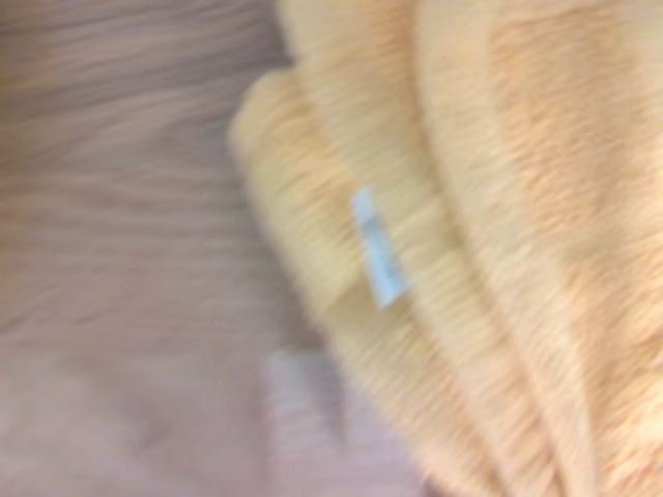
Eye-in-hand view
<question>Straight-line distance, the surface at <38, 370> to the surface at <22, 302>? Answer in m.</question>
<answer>Approx. 0.019m.</answer>
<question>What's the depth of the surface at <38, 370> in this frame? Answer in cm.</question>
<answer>Approx. 17.1cm.</answer>
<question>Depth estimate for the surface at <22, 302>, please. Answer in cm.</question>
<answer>Approx. 17.1cm.</answer>
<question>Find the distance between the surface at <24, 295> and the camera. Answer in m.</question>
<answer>Approx. 0.171m.</answer>
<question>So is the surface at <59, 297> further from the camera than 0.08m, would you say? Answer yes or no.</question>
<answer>Yes.</answer>
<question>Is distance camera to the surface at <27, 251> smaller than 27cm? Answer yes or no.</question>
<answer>Yes.</answer>
